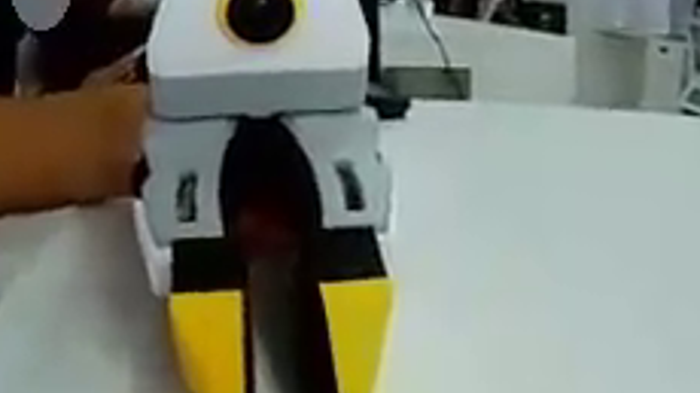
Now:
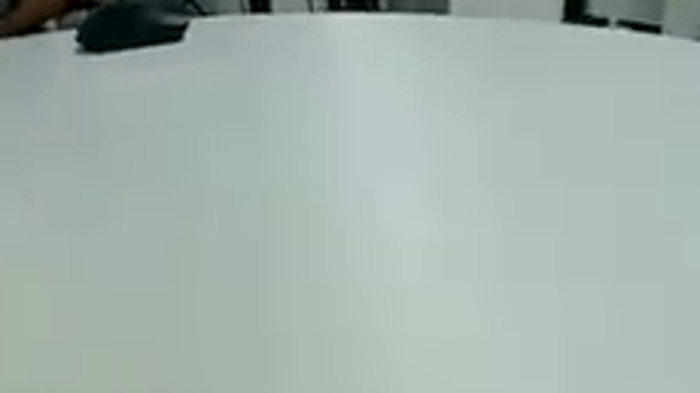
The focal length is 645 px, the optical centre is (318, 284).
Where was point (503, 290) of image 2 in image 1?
out of view
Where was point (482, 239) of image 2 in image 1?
out of view
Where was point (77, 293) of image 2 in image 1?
[664, 292]
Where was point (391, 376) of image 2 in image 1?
out of view
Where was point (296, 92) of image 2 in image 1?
[589, 162]
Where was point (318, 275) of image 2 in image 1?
out of view
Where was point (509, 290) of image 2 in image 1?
out of view
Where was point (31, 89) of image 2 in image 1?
hidden
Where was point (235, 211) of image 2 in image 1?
[686, 241]
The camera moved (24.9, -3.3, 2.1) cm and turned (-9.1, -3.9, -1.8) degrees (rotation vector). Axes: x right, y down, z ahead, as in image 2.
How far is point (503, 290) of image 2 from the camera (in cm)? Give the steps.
In image 1: out of view, so can't triangulate
Depth by eye ≈ 21.1 cm
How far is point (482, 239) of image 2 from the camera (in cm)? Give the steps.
In image 1: out of view, so can't triangulate
Depth by eye ≈ 23.8 cm
